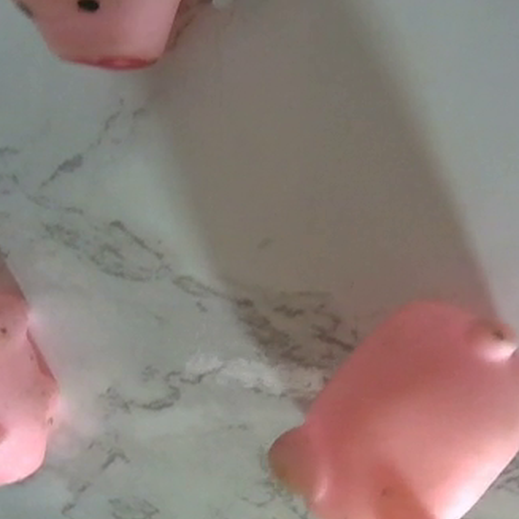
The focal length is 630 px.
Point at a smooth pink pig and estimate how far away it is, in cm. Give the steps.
Location: (422, 416)
Edge pixels: (331, 380), (498, 472)
Size in the image = √((498 - 331)² + (472 - 380)²) = 191 px
True size ≈ 2.9 cm
Distance from the camera = focal length × true size / size in the image = 630 × 2.9 / 191 = 9.6 cm
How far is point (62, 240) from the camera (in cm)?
12.9
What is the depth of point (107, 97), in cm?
11.6
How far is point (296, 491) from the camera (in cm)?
10.0
